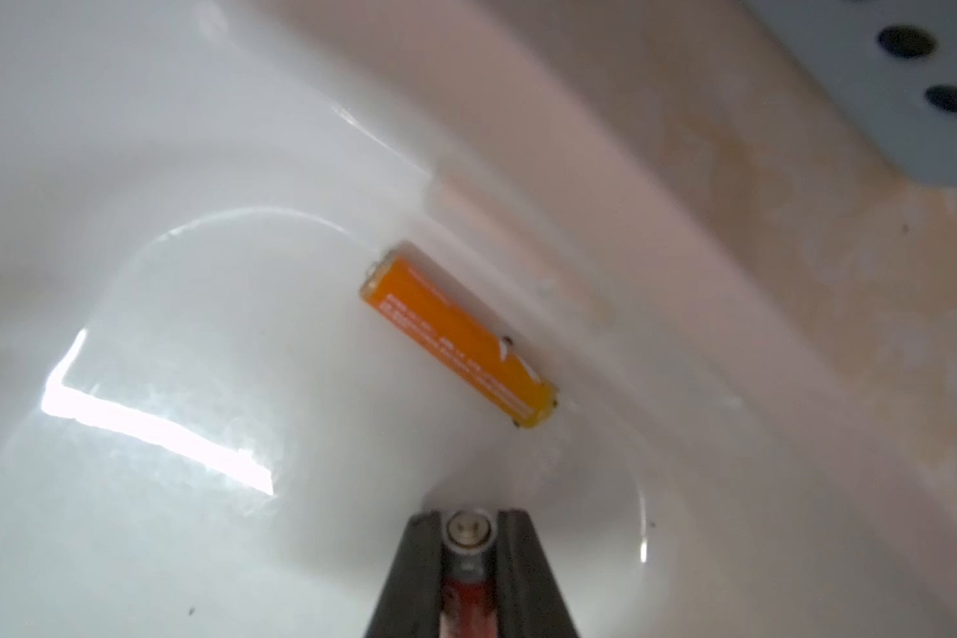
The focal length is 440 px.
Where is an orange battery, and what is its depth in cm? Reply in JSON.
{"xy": [397, 291], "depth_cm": 7.8}
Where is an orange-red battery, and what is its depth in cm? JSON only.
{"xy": [470, 624], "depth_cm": 8.3}
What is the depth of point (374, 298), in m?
0.08
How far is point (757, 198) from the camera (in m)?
0.10
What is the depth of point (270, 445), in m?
0.09
